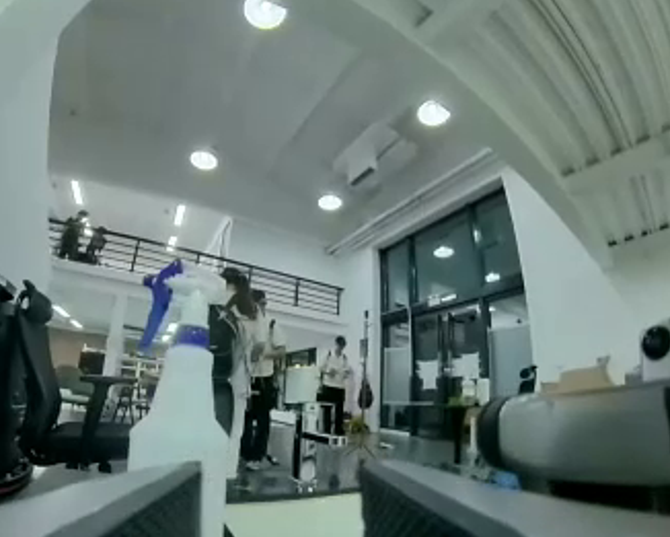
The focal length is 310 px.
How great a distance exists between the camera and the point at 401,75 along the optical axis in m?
1.514

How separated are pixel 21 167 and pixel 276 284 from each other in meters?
5.436

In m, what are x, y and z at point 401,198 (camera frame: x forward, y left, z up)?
(6.340, -1.354, 1.423)

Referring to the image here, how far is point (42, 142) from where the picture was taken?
1.974m

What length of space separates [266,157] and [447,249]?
396.3cm

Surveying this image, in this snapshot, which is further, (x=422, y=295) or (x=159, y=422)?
(x=422, y=295)

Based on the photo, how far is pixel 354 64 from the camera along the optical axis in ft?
14.053

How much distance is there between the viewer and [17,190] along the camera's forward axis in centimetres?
165.7

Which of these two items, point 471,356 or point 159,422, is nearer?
point 159,422

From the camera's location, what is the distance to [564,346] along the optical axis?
3594mm

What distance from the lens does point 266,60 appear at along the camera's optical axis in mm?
4225

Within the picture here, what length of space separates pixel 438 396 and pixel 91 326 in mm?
7599

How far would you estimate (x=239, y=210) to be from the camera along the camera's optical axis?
270.99 inches

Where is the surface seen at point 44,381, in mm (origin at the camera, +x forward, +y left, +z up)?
(870, 1168, -422)

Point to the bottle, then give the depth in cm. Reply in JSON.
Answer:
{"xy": [179, 408], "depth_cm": 18.4}

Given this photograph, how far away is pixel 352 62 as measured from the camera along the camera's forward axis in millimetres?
4251

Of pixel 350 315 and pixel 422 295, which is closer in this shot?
pixel 422 295

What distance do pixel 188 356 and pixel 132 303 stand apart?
600.9 cm
